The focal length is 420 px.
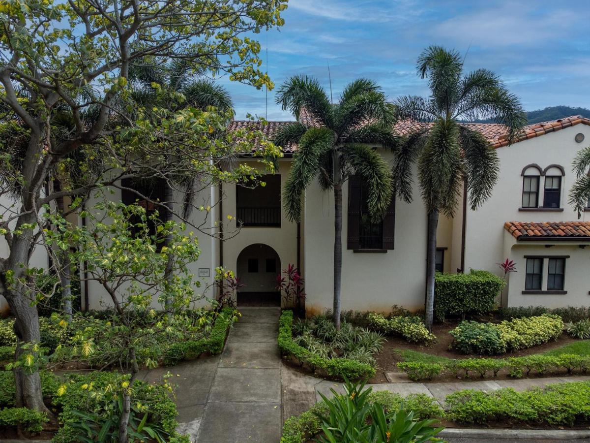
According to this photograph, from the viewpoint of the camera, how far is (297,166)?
10984 mm

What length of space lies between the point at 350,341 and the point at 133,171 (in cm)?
731

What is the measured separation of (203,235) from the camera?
13828 mm

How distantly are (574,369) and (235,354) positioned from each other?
8698 millimetres

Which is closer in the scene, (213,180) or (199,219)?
(213,180)

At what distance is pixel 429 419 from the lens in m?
7.80

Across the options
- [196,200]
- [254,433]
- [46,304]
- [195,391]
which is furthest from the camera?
[196,200]

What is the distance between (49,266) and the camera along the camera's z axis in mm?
15227

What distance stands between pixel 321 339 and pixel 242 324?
2.98m

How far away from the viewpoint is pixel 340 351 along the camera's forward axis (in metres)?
11.8

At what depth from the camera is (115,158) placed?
322 inches

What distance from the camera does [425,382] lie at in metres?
10.2

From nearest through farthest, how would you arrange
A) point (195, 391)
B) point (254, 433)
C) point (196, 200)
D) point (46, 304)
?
point (46, 304) → point (254, 433) → point (195, 391) → point (196, 200)

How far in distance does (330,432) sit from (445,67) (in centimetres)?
1025

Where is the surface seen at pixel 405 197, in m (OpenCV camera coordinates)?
(3.45, -0.76, 13.22)

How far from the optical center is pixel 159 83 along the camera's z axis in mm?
10914

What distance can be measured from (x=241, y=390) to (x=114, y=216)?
17.9 ft

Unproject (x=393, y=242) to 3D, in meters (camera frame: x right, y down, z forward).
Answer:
(3.29, 0.70, 14.11)

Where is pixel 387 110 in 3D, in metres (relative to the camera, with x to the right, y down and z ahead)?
(2.44, -2.92, 11.14)

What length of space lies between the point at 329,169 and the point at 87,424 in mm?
8797

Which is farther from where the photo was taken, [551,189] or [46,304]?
[551,189]

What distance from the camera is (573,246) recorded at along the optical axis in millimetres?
14555

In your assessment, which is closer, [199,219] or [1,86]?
[1,86]
